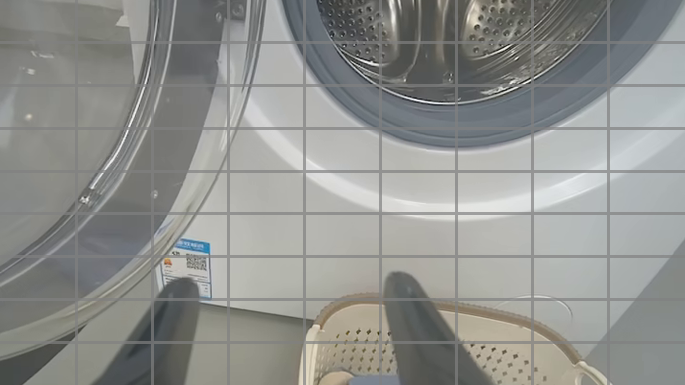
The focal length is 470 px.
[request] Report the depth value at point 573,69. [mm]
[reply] 449
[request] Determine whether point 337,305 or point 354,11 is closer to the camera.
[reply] point 337,305
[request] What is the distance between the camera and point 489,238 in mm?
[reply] 519
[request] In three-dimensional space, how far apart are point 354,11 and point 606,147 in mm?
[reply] 397
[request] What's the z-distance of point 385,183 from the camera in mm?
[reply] 501
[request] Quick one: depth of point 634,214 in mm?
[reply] 494
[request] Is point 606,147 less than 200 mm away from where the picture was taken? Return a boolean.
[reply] False
